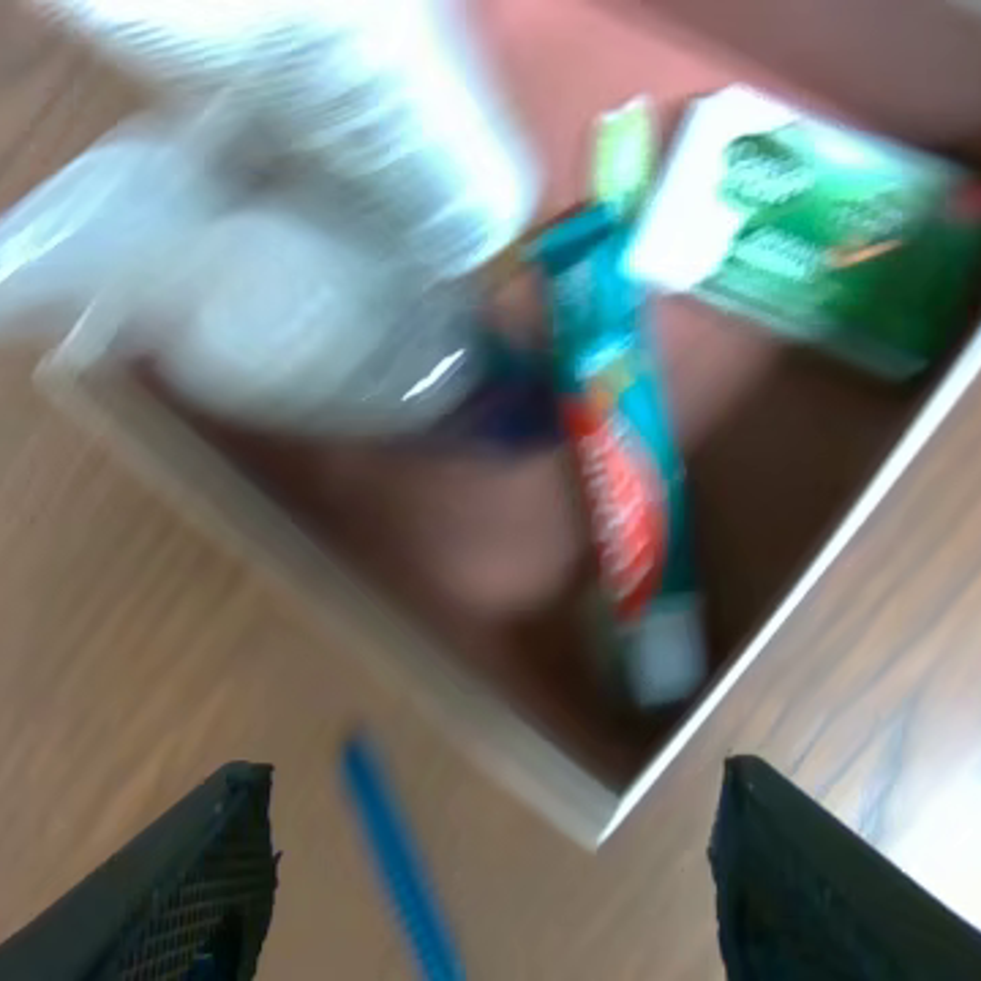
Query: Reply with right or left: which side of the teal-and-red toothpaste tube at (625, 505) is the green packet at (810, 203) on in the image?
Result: Right
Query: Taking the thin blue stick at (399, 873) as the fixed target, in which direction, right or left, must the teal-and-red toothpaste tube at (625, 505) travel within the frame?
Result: Left
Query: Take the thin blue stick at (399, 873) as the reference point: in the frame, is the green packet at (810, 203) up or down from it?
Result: Up
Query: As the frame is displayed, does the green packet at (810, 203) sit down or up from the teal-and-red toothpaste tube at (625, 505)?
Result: Up
